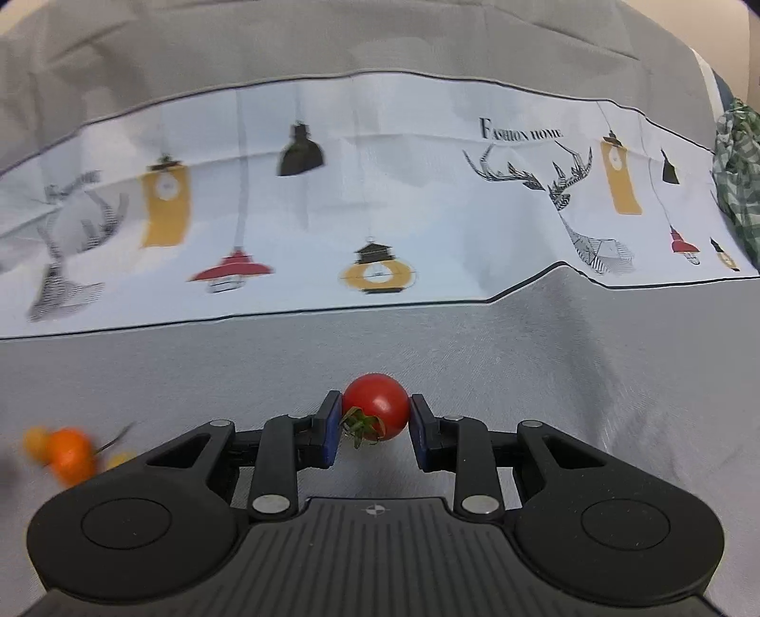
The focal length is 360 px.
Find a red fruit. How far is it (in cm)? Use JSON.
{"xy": [375, 403], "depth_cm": 13.4}
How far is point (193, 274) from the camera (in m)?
0.315
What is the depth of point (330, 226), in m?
0.364
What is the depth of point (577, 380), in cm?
21.2
